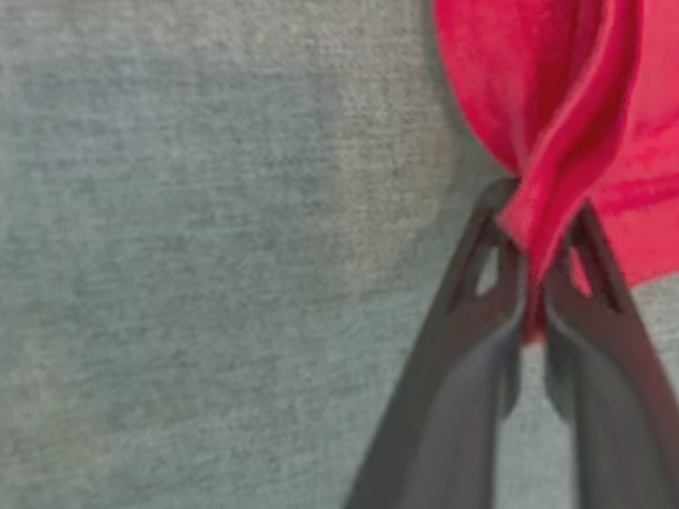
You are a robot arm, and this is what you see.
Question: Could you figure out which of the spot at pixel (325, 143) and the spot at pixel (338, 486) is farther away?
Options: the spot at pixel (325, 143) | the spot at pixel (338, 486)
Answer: the spot at pixel (338, 486)

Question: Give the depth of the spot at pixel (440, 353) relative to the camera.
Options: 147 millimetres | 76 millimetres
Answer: 76 millimetres

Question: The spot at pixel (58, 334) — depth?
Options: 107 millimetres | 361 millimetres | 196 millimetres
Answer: 107 millimetres

